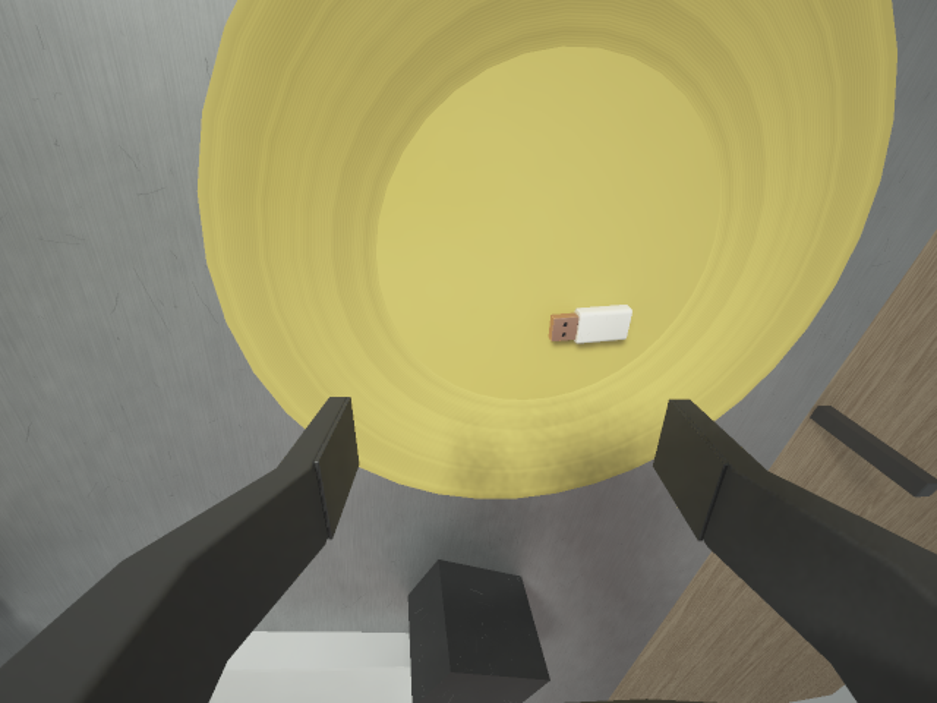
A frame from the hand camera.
Query: Give the along-axis distance from the fingertip plane to the plug. A rough figure will do. Answer in a sentence.
Result: The forward distance from the fingertips along the tool axis to the plug is 4 in.
Query: How far should I advance the hand so its fingertips are level with the block? A rough figure will do. Answer in a sentence.
Result: In the gripper's forward direction, the gap from the tips to the block measures 3 in.
Query: What is the lateral distance, with direction, from the gripper tips to the plug? A rough figure will do. Answer in a sentence.
Result: Seen from the wrist camera, the plug is offset from the fingertips by 2 in to the right.
Query: The spot at pixel <617, 506> left of the gripper?
Result: No
Query: Robot, how far forward along the gripper's axis is the plate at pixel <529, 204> from your fingertips? A rough figure will do. Answer in a sentence.
Result: For the fingertips to be even with the plate, the arm must advance 4 in.
